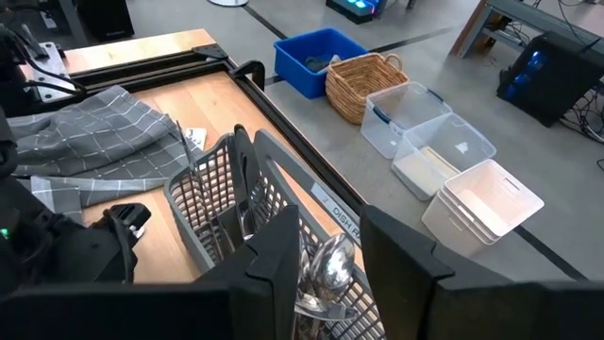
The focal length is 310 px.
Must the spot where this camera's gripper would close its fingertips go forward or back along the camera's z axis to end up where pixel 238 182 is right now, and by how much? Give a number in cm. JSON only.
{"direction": "forward", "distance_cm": 21.4}

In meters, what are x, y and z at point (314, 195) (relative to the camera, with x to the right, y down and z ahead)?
(0.012, 0.023, 0.254)

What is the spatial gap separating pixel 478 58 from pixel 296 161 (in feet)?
10.903

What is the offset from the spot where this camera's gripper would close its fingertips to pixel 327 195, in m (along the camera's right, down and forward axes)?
(0.011, 0.004, 0.133)

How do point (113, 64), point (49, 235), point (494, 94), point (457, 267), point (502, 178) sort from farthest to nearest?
point (494, 94) > point (502, 178) > point (113, 64) > point (49, 235) > point (457, 267)

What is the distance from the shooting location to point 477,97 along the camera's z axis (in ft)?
8.015

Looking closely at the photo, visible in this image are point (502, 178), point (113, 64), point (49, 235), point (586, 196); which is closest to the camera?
point (49, 235)

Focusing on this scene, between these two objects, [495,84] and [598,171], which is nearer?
[598,171]

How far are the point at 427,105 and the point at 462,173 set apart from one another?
0.623 m

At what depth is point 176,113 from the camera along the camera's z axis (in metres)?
0.571

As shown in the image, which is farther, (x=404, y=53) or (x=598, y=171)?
(x=404, y=53)

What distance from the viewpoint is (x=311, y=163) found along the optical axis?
20.94 inches

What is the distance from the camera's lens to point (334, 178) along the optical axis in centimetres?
51.2

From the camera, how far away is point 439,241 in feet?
4.936

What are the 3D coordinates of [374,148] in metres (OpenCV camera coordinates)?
(0.444, -0.115, 1.854)

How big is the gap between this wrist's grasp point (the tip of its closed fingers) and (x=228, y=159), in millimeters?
233

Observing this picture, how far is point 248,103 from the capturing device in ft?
2.037

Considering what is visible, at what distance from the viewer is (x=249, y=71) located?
2.157 feet

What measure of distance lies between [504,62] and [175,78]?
329.5 cm

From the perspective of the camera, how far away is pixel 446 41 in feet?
9.979

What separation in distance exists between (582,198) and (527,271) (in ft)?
2.651

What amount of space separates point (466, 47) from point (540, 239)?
190.7 cm

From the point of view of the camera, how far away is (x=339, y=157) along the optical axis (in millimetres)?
1766

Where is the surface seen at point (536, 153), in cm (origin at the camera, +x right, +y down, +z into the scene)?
(162.5, -9.9, 209.4)

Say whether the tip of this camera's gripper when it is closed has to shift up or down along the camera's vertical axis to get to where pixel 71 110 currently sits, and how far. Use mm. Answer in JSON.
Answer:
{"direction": "up", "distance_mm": 110}

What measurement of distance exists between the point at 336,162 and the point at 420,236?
166.7 cm

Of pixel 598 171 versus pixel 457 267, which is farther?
pixel 598 171
